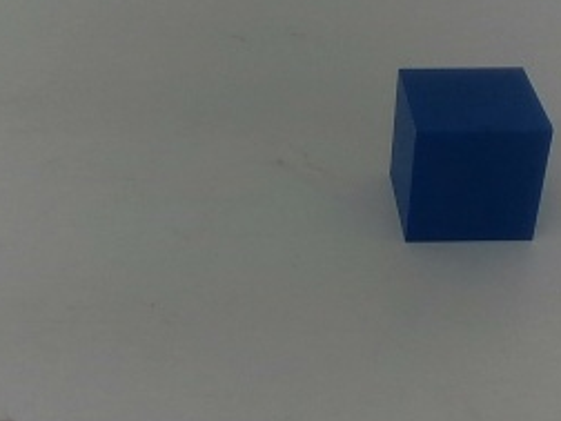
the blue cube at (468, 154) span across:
6.1 centimeters
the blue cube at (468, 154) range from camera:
37.5 centimeters
